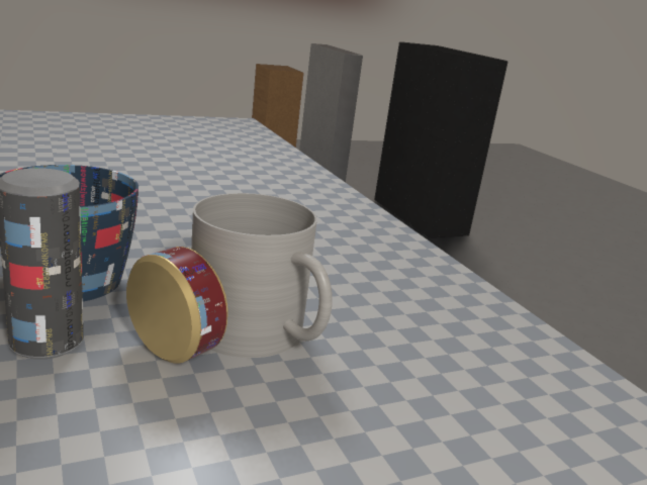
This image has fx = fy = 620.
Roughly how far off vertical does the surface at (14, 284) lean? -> ~0°
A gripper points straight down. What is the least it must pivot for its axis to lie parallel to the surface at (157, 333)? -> ~0°
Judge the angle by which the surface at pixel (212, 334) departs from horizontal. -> ~78°
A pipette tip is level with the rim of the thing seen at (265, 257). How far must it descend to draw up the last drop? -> ~0.104m
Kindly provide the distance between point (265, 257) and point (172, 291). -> ~0.072m
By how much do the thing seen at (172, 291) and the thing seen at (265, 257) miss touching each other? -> ~0.004m
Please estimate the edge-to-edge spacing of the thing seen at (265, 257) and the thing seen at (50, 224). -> ~0.082m
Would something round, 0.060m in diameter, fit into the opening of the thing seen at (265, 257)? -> yes
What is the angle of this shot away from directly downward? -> ~68°
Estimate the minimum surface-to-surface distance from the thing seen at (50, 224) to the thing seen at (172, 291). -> ~0.032m
